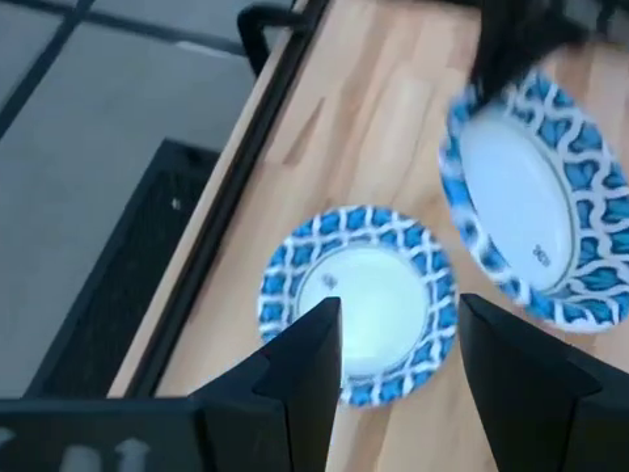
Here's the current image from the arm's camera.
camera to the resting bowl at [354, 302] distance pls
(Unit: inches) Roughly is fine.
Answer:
16 inches.
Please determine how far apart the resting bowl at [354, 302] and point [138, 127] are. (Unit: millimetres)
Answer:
1521 millimetres.
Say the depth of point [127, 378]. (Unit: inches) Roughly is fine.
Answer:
17 inches.
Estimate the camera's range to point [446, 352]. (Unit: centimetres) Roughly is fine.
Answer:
38 centimetres.
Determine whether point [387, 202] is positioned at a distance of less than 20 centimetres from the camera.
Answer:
No.
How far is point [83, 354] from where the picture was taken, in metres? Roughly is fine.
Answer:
0.74 metres.
